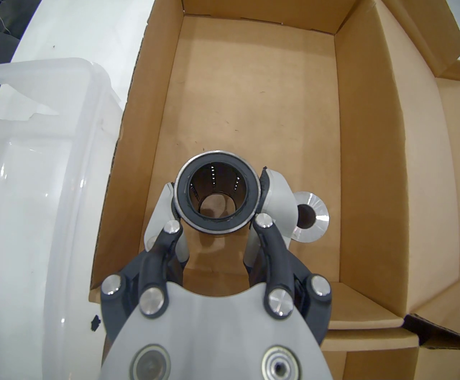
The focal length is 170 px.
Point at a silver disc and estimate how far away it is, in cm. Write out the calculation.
Location: (312, 226)
Edge pixels: (309, 242), (312, 193)
Span in the image = √((312 - 309)² + (242 - 193)²) = 49 px
Physical span ≈ 3.6 cm
Distance = focal length · physical span / span in the image = 170 · 3.6 / 49 = 12.5 cm
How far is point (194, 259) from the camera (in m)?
0.168
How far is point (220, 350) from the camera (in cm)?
4.7
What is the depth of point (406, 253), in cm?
11.3
